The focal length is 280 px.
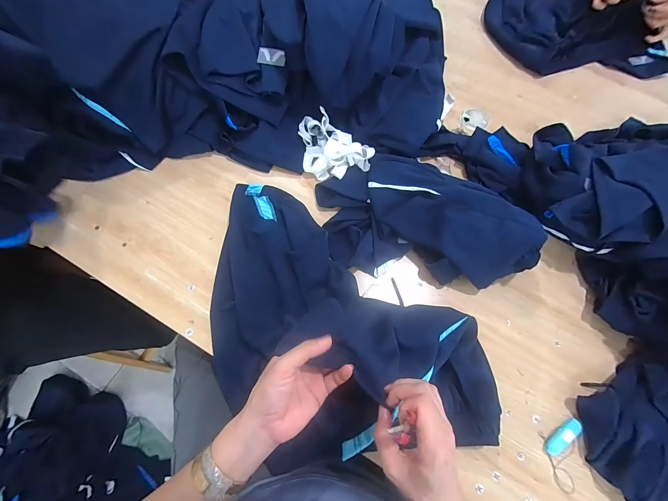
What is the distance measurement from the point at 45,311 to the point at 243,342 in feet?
1.275

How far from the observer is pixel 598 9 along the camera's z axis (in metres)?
0.646

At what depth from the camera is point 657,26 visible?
24.66 inches

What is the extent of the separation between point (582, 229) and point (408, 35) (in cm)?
49.6

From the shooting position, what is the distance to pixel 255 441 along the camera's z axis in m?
0.268

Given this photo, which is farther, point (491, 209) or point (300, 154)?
point (300, 154)

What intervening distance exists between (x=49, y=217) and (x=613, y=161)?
97.6 cm

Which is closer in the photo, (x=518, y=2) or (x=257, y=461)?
(x=257, y=461)

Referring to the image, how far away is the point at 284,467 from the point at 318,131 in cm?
56.1

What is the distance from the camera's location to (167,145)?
22.10 inches

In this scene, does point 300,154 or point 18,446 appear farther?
point 18,446

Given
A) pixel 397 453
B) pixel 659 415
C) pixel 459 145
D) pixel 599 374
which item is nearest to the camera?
pixel 397 453

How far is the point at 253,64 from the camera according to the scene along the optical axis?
52.1cm

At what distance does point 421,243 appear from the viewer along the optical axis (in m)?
0.484

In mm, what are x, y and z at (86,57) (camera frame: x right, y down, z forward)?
(-396, -309, 452)

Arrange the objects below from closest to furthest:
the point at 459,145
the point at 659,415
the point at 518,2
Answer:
the point at 659,415 → the point at 459,145 → the point at 518,2

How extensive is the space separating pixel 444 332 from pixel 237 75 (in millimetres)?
575

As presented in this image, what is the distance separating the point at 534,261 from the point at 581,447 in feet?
0.937

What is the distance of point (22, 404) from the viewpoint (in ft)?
3.500

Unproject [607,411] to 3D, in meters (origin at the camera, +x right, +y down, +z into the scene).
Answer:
(0.403, 0.238, 0.415)

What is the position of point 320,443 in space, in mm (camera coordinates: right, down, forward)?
(-19, 280, 409)

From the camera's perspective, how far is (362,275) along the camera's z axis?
1.690 feet

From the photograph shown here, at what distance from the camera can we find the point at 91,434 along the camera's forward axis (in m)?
0.956
